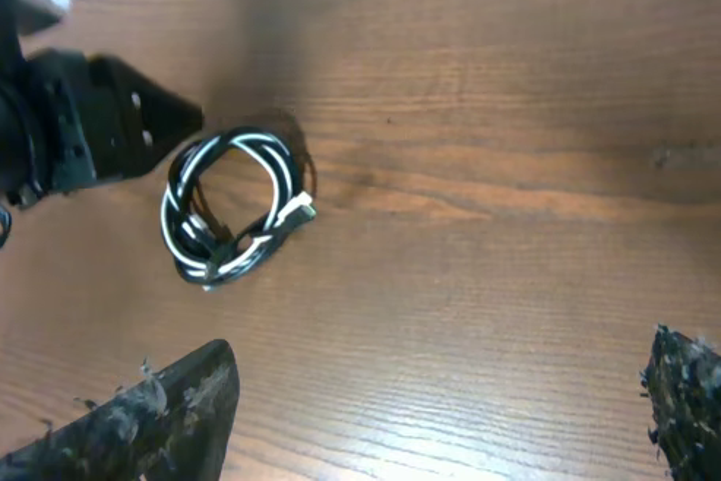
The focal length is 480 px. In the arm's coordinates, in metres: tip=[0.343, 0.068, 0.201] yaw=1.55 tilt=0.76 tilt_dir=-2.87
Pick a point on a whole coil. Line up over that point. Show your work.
Whole coil: at (231, 206)
Going straight down, the gripper lands at: (523, 369)
Error right in the picture ≈ -0.219 m
Error up in the picture ≈ 0.117 m
Picture right, in the arm's axes = (cos(yaw), sin(yaw)) = (cos(1.55), sin(1.55)) = (0.021, 1.000)
Picture up, in the arm's axes = (-sin(yaw), cos(yaw)) = (-1.000, 0.021)
Move = error right × picture right + error up × picture up = -0.219 × (0.021, 1.000) + 0.117 × (-1.000, 0.021) = (-0.122, -0.217) m
New position = tip + move = (0.343, 0.068) + (-0.122, -0.217) = (0.221, -0.149) m
Length of the move = √((-0.122)² + (-0.217)²) = 0.249 m
Lined up to begin with (within 0.02 m)? 0.249 ≥ 0.02, so no
